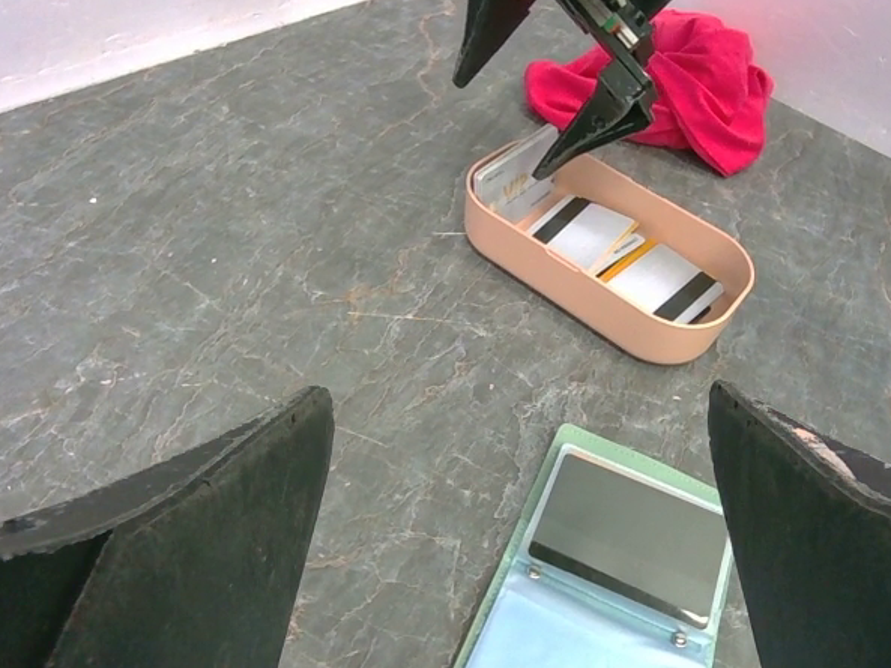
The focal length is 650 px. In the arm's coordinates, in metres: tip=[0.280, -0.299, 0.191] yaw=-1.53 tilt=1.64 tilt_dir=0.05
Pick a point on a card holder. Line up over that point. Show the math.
Card holder: at (664, 343)
Where the gripper would land: (473, 642)
Gap right in the image ≈ 0.100 m
Gap up in the image ≈ 0.156 m
Image right, in the arm's axes = (cos(yaw), sin(yaw)) = (cos(-1.53), sin(-1.53)) = (0.041, -0.999)
Image up, in the arm's axes = (-sin(yaw), cos(yaw)) = (0.999, 0.041)
Move = gap right × image right + gap up × image up = 0.100 × (0.041, -0.999) + 0.156 × (0.999, 0.041) = (0.160, -0.094) m
Goal = tip + move = (0.280, -0.299) + (0.160, -0.094) = (0.440, -0.393) m
Length of the move = √(0.160² + (-0.094)²) = 0.186 m
Lined up to begin with (within 0.02 m)? 0.186 ≥ 0.02, so no
